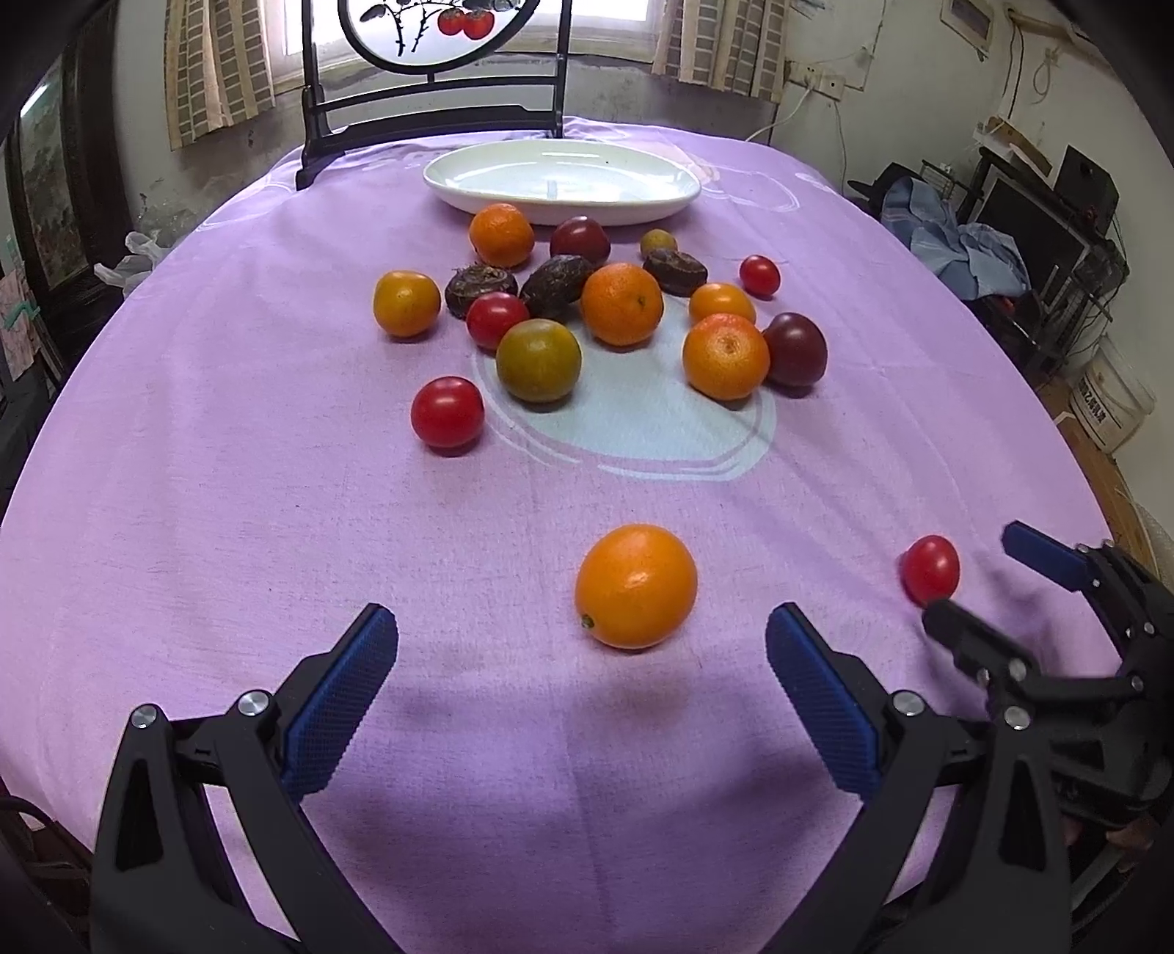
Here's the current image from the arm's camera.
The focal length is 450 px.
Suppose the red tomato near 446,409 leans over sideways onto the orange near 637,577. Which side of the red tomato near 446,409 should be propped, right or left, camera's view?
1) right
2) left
1
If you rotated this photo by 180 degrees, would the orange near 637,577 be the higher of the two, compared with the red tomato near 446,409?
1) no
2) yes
2
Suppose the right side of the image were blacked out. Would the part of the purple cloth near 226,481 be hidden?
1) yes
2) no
2
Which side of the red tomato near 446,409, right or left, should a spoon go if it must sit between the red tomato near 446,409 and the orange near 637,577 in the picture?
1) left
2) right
2
